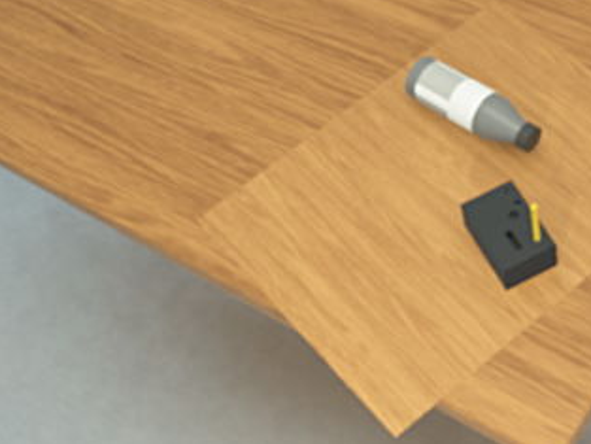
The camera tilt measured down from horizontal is 53°.
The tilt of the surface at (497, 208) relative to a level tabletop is 1°.
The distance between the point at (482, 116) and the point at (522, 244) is 16.5 centimetres.
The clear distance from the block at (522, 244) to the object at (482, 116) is 5.0 centimetres.
